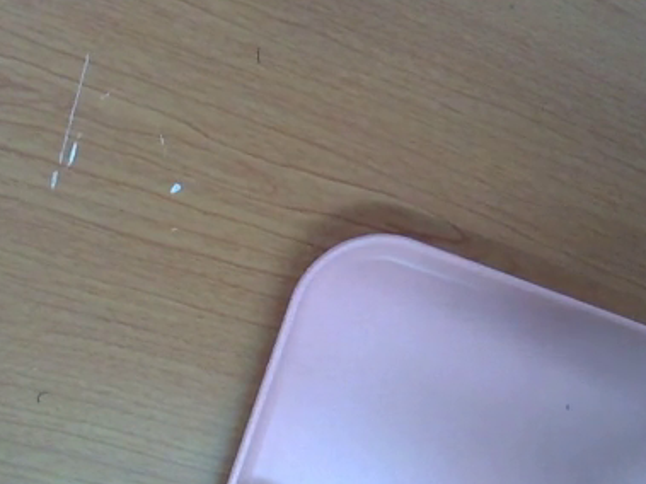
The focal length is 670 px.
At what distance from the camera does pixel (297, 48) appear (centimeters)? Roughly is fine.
It's 25 centimeters away.

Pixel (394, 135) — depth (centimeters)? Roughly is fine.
Somewhere near 25 centimeters.

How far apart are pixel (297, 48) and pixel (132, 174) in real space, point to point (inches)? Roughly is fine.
Roughly 3 inches.

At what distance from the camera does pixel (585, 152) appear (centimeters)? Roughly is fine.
26 centimeters.

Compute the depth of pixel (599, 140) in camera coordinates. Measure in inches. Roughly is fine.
10 inches from the camera.

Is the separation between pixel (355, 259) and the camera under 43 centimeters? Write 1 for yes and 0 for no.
1

